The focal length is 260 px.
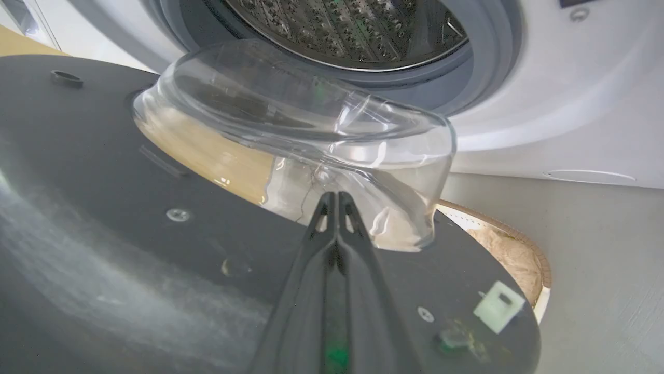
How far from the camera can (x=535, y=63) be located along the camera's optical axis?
0.589 feet

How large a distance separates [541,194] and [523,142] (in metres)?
0.294

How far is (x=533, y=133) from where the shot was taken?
0.869 feet

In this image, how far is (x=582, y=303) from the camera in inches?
16.50

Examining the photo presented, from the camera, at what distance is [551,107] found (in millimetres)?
223

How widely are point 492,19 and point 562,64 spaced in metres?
0.067

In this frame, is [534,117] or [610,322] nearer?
[534,117]

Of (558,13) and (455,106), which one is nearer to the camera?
(558,13)

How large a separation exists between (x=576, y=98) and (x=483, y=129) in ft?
0.365

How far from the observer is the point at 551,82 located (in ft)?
0.639

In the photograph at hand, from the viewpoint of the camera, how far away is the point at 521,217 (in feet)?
1.659

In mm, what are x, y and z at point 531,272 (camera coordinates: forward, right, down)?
(375, 304, 135)

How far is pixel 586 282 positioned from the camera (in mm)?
421

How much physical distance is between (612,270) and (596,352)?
138 millimetres

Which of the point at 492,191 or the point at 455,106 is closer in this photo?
the point at 455,106

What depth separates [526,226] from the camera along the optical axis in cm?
49.7

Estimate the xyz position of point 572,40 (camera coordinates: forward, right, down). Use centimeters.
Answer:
(14.8, 14.8, -8.7)
